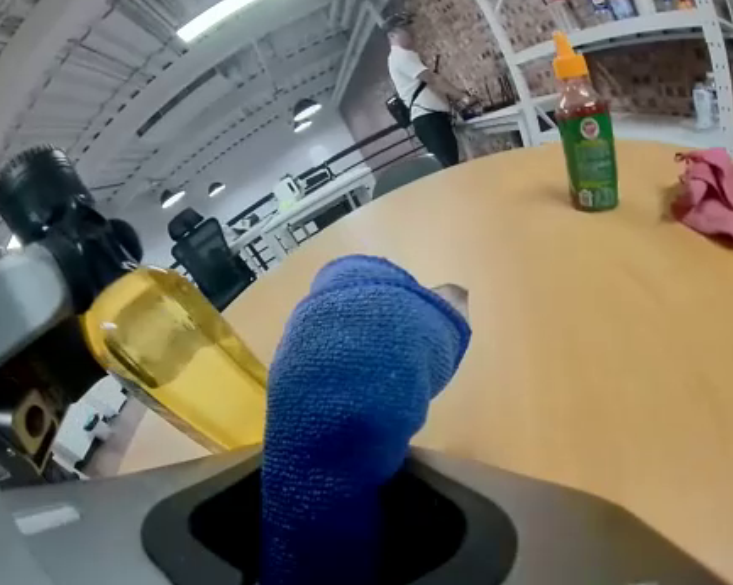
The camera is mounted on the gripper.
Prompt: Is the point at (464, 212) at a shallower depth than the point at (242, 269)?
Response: Yes.

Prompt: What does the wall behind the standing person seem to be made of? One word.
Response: Brick

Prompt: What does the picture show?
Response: A gripper's view of a round wooden table with a blue cloth held up close, a bottle of yellow liquid, a sauce bottle with an orange cap and a pink cloth, with a person standing by shelves in the background.

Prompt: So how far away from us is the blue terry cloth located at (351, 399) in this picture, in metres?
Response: The z-distance from the camera to the blue terry cloth located at (351, 399) is 0.062 meters.

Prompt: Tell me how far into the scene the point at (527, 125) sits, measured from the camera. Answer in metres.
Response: The depth of the point at (527, 125) is 1.224 meters.

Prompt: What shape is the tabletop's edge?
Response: Curved, apparently round

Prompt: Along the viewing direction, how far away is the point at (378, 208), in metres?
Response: The distance from the camera to the point at (378, 208) is 0.604 meters.

